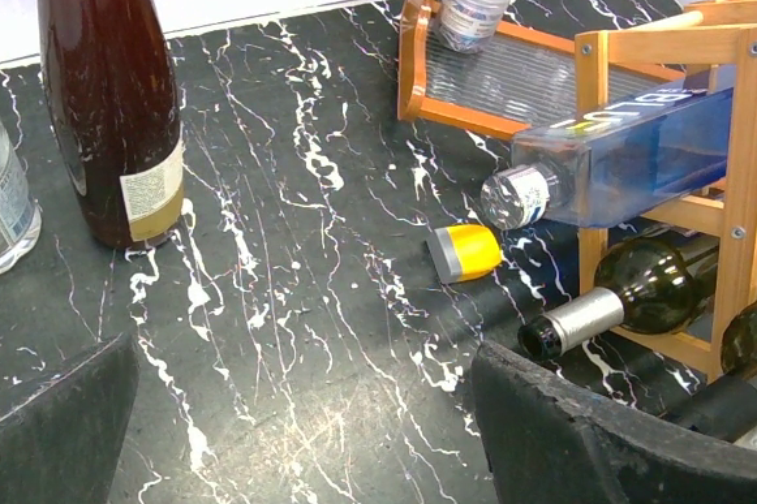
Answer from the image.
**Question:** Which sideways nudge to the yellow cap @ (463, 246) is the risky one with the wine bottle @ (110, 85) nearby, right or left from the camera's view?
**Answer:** left

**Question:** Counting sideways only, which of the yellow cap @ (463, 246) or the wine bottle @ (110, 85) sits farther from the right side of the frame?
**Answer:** the wine bottle

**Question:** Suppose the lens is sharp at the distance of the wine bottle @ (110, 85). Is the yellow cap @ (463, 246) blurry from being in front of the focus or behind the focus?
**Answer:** behind the focus

